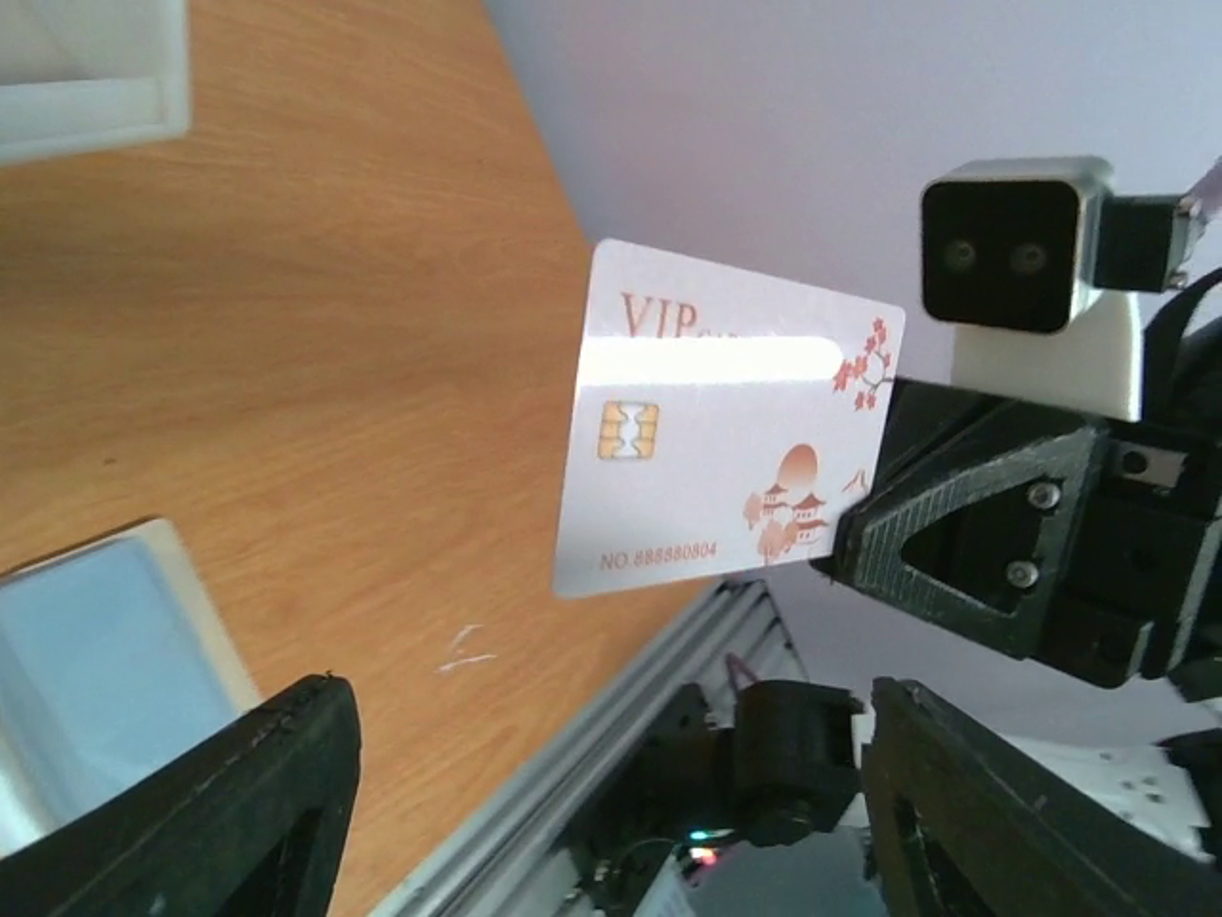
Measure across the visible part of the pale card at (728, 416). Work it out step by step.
True size ~ 5.3 cm
Endpoints: (704, 575), (751, 271)
Apparent size = sqrt((751 - 704)**2 + (575 - 271)**2) = 308 px
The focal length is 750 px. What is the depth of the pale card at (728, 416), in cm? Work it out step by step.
Depth = focal length * true size / apparent size = 750 * 5.3 / 308 = 12.9 cm
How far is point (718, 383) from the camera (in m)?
0.125
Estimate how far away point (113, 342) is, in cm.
33.5
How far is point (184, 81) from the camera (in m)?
0.359
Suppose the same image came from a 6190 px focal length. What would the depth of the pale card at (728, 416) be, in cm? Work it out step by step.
Depth = focal length * true size / apparent size = 6190 * 5.3 / 308 = 106.5 cm
